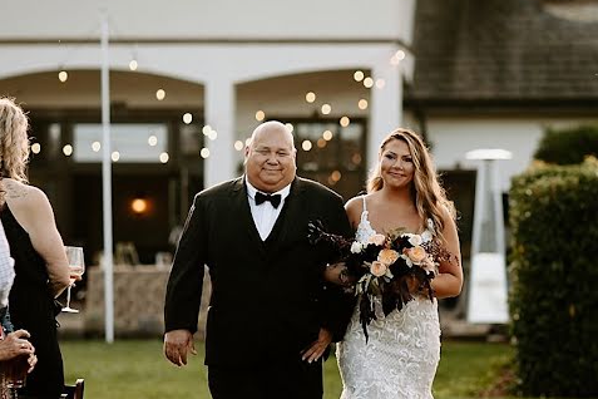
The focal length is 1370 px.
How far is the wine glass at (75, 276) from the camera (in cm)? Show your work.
Endpoints: (76, 246), (71, 313)
Real size ≈ 31.5 cm
Size in pixels = √((76 - 71)² + (313 - 246)²) = 67 px
Distance = focal length · real size / size in pixels = 1370 · 31.5 / 67 = 644.1 cm
